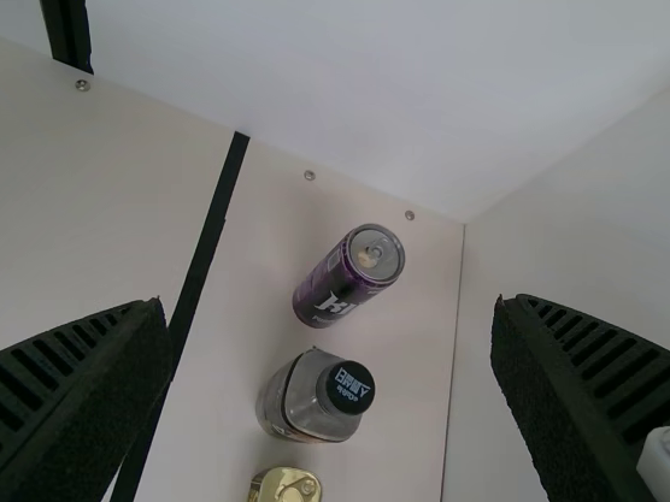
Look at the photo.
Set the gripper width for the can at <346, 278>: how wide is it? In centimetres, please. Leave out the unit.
5.3
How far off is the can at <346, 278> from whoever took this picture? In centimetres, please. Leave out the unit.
39.5
